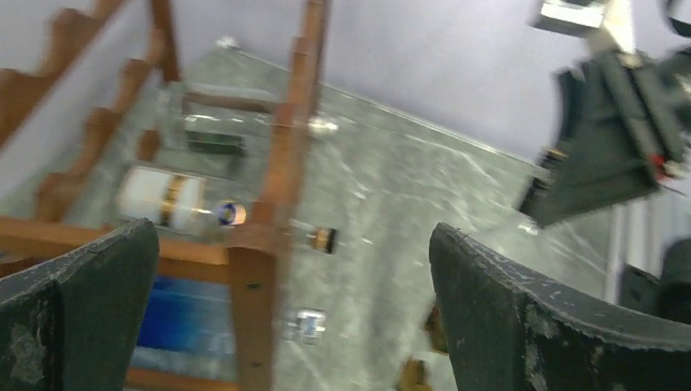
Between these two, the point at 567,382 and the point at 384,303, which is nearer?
the point at 567,382

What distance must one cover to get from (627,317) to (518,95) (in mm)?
694

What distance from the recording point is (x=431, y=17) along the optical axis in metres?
0.69

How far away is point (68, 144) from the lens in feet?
2.00

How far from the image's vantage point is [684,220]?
680 mm

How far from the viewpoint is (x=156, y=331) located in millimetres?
402

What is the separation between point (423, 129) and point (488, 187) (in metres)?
0.14

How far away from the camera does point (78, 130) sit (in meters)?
0.61

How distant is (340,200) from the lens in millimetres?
623

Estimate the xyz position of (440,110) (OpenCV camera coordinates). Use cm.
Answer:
(15.8, -14.5, 79.2)

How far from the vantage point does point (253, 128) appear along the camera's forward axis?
2.045ft

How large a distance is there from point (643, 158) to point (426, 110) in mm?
501

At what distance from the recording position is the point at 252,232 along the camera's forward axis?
23.9 cm

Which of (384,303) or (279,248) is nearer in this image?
(279,248)

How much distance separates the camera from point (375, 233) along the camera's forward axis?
594 millimetres

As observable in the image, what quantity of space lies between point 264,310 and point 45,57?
0.28 meters

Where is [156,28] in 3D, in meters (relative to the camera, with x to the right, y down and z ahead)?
(-0.246, -0.218, 0.577)

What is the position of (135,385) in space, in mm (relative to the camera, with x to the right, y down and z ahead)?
(-184, 167, 399)

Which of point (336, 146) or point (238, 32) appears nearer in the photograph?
point (336, 146)

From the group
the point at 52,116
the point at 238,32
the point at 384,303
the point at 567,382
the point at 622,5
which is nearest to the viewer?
the point at 567,382

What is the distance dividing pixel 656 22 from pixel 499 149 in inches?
9.93

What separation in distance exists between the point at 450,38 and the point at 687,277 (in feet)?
1.42

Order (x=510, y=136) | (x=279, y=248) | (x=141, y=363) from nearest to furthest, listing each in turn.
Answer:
(x=279, y=248), (x=141, y=363), (x=510, y=136)
